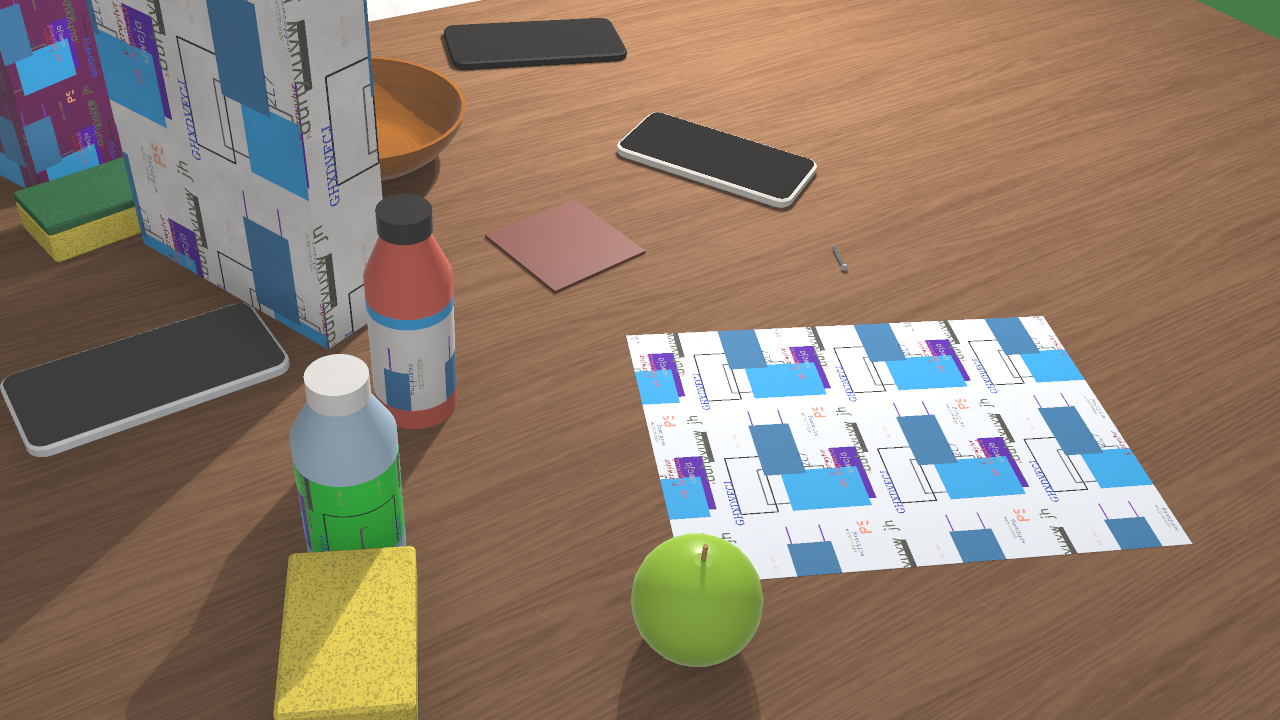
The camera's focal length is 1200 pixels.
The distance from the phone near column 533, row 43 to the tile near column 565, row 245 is 30.9 centimetres.
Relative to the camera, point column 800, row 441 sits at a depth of 73.0 centimetres.
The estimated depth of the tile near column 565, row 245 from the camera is 86.6 centimetres.
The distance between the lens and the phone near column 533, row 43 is 109.3 centimetres.
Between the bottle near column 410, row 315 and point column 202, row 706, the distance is 22.4 centimetres.
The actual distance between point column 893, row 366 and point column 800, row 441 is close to 10.3 centimetres.
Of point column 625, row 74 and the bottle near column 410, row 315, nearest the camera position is the bottle near column 410, row 315.
